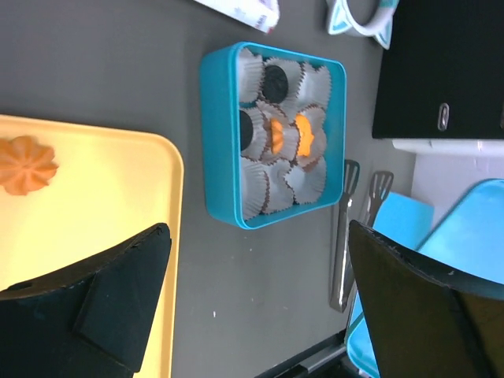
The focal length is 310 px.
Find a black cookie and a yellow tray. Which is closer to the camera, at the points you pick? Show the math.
Black cookie: at (276, 86), depth ≈ 36.9 cm
Yellow tray: at (116, 185), depth ≈ 27.3 cm
Comparison: 27.3 < 36.9
Closer to the camera: yellow tray
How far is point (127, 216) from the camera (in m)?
0.284
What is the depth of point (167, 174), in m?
0.305
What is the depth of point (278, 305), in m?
0.454
